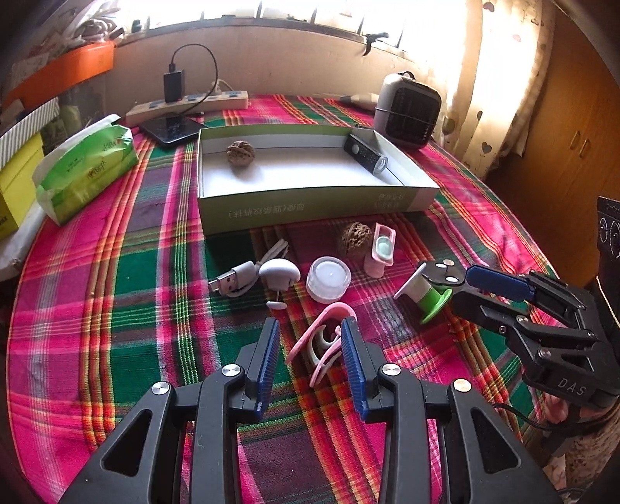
To grab the green-and-white spool, should the gripper move toward the left or right side of the image? Answer in JSON.
Answer:
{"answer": "right"}
If the walnut tows the green-and-white spool behind it, which way is the pair heading in the image, left or right? Answer in JSON.
Answer:
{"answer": "left"}
Suppose a sound pulse were emitted from the camera. Which would it hit later, the white round jar or the walnut? Answer in JSON.
Answer:
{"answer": "the walnut"}
